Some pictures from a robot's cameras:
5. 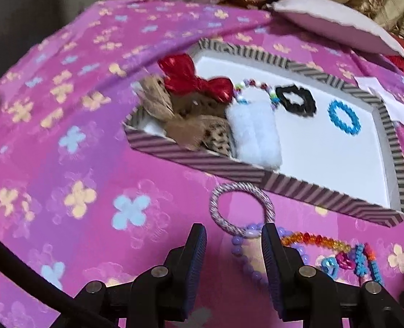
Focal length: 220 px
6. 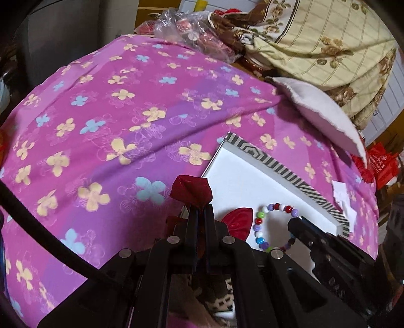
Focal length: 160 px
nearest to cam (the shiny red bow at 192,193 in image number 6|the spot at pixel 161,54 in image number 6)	the shiny red bow at 192,193 in image number 6
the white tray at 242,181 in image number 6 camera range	0.22 m
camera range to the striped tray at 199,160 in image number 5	0.21 m
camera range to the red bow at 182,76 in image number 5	0.26 m
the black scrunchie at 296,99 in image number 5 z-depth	0.30 m
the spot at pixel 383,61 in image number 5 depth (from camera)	0.47 m
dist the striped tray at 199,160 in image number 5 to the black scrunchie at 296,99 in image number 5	0.20 m
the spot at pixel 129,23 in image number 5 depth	0.47 m
